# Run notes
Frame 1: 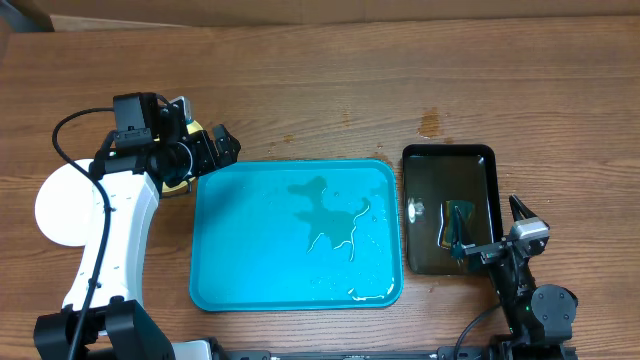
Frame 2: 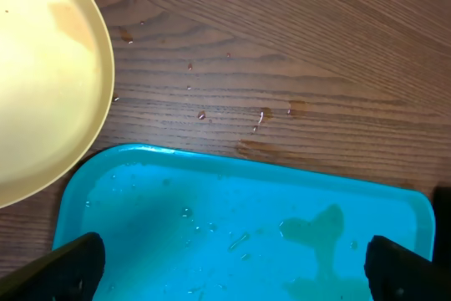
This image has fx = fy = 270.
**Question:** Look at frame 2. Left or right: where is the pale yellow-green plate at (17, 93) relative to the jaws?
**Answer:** left

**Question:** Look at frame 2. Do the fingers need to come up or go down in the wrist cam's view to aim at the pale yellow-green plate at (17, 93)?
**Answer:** up

